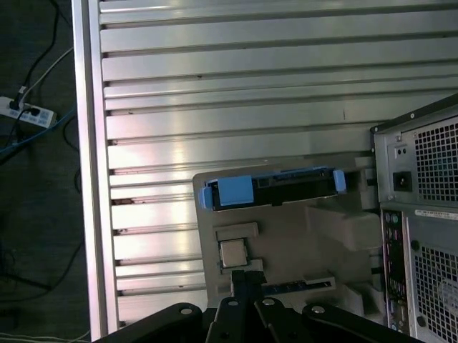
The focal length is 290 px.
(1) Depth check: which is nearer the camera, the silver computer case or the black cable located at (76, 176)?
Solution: the silver computer case
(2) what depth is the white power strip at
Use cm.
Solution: 118.3 cm
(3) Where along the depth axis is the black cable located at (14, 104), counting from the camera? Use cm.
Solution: 117.7 cm
